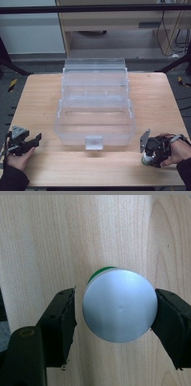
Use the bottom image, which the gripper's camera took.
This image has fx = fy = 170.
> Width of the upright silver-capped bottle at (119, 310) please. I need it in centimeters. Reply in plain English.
The estimated width of the upright silver-capped bottle at (119, 310) is 3.7 cm.
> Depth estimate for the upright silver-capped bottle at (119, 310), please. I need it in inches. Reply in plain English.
From the viewpoint of this photo, the upright silver-capped bottle at (119, 310) is 3.3 in away.
